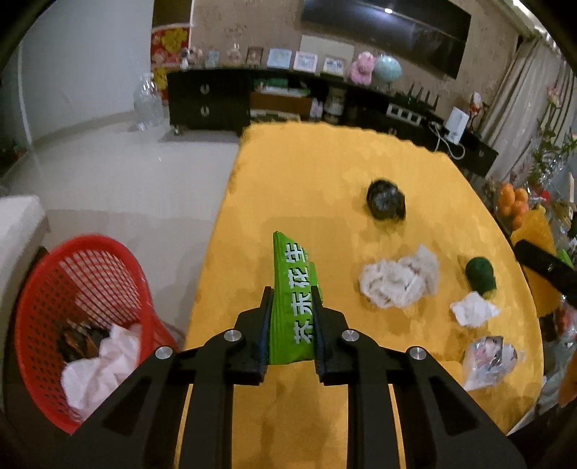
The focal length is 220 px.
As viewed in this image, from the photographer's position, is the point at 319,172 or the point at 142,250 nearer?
the point at 319,172

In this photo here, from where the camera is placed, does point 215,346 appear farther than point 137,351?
No

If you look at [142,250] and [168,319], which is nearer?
[168,319]

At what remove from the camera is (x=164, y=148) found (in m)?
1.065

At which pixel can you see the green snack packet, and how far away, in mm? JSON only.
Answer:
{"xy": [294, 289], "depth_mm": 97}

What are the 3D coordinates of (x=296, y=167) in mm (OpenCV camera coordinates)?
(12, -108, 322)

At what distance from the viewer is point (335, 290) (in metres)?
0.196

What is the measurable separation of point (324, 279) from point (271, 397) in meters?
0.114

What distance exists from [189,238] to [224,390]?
714mm

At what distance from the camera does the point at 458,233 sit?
290mm

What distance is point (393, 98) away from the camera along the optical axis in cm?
97.1

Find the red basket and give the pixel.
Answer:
(83,310)

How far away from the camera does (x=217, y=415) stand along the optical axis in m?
0.041

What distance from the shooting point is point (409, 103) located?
984 mm

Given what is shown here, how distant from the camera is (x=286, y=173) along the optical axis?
30.9 cm

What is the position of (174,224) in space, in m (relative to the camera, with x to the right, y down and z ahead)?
(-0.411, -0.056, 0.722)

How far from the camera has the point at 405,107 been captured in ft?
3.266

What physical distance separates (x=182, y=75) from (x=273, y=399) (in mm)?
1394

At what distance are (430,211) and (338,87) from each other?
1060 mm
